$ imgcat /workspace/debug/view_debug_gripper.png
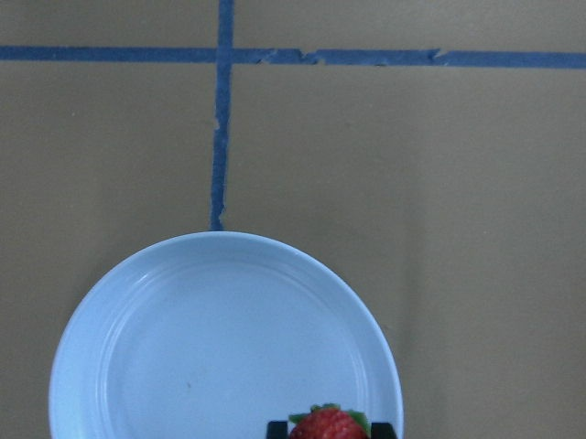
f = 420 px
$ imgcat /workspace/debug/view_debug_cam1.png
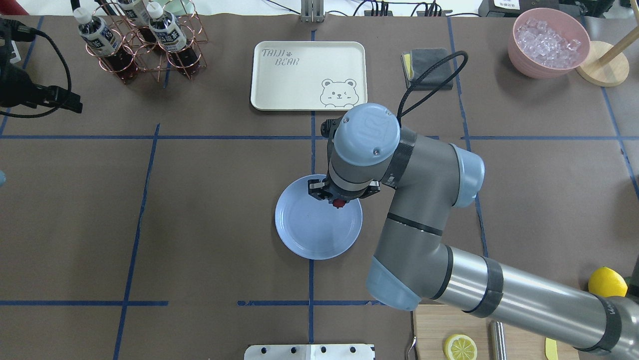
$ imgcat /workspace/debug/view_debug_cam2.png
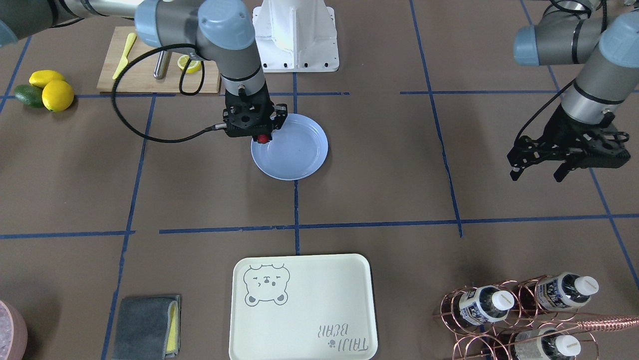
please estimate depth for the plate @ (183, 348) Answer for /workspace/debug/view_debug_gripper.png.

~0.264 m

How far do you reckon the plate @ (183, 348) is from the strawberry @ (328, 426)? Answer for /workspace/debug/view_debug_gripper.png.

~0.143 m

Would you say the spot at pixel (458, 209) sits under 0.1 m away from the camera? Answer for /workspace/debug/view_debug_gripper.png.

nope

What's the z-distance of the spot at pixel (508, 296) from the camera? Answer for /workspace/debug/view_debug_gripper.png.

~0.255 m

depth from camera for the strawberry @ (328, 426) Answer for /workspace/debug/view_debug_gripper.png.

~0.147 m

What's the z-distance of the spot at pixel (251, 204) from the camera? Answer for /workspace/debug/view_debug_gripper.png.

~0.266 m

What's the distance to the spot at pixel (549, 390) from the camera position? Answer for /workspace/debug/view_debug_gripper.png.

~0.252 m

